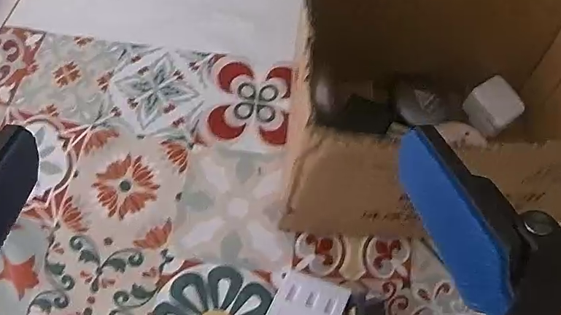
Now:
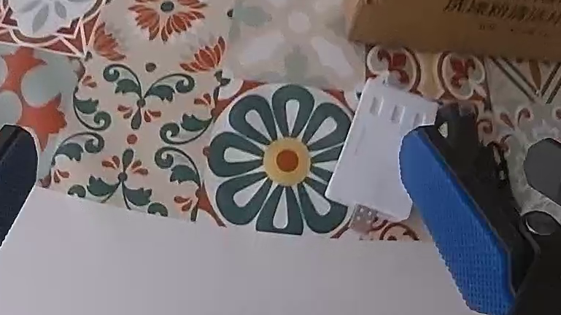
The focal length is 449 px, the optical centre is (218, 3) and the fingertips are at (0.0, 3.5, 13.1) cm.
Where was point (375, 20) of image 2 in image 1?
[299, 219]
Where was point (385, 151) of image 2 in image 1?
out of view
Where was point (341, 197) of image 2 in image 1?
out of view
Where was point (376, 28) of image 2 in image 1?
[302, 223]
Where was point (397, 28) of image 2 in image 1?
[322, 223]
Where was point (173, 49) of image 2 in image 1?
[128, 226]
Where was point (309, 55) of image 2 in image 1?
[244, 239]
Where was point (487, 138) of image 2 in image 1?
[400, 313]
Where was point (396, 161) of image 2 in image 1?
out of view
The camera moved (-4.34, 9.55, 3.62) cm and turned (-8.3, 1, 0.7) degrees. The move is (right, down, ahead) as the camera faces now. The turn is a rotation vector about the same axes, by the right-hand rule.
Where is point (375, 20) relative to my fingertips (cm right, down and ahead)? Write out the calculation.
In image 1: (299, 219)
Lens distortion: too large to triangulate
Depth ≈ 25.9 cm
Right of the camera ≈ 9.4 cm
Down from the camera ≈ 1.1 cm
Offset = (right, down, depth) - fingertips = (9.4, 1.1, 25.9) - (0.0, 3.5, 13.1) = (9.4, -2.4, 12.8) cm
Between the fingers? no
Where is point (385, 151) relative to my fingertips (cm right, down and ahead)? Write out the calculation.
In image 1: out of view, so can't triangulate
Depth ≈ 22.7 cm
Right of the camera ≈ 9.2 cm
Down from the camera ≈ 8.2 cm
Offset = (right, down, depth) - fingertips = (9.2, 8.2, 22.7) - (0.0, 3.5, 13.1) = (9.2, 4.7, 9.6) cm
Between the fingers? no
